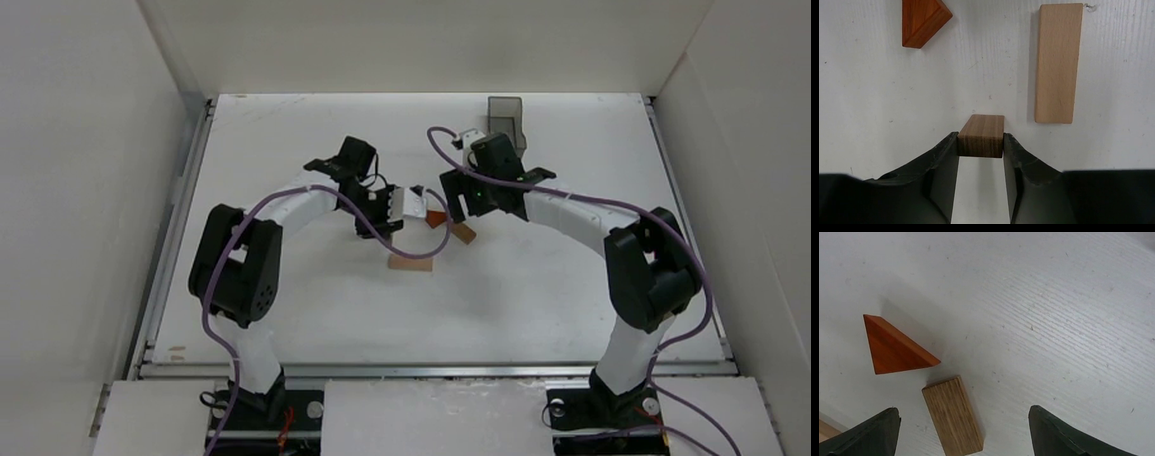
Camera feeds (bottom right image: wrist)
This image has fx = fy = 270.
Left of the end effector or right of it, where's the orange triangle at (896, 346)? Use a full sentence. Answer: To grasp the orange triangle at (896, 346), the jaws have to slide left.
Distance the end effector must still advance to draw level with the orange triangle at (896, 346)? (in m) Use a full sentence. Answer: Ignoring sideways offset, the orange triangle at (896, 346) is ahead of the fingertips along the gripper's pointing direction by 0.051 m.
